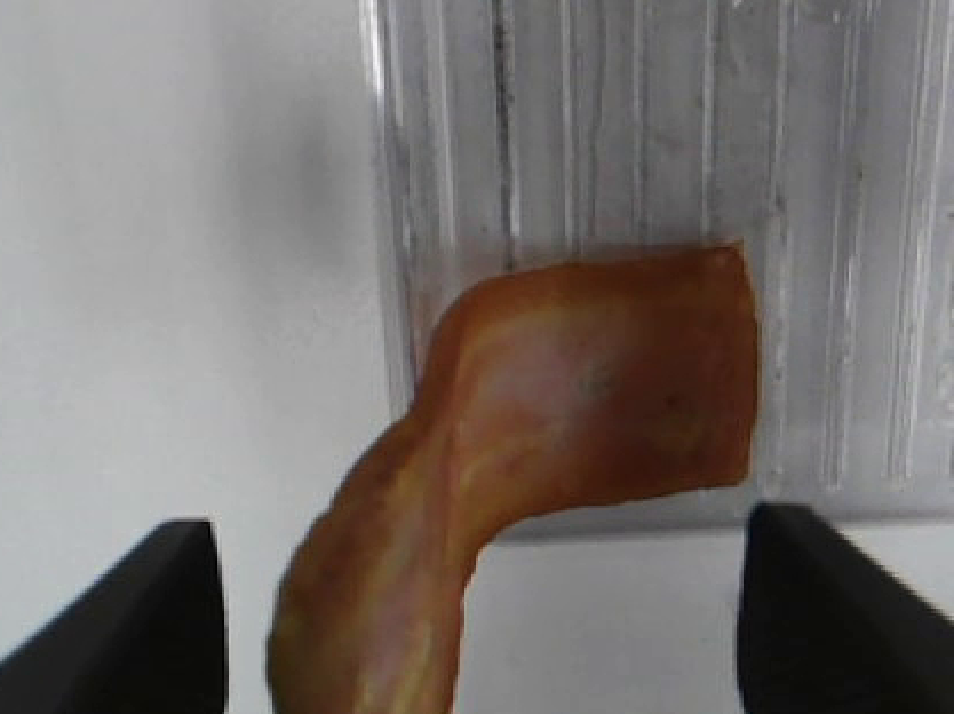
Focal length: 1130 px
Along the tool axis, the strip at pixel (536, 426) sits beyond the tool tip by 64 mm.
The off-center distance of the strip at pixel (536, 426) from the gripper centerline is 11 mm to the right.
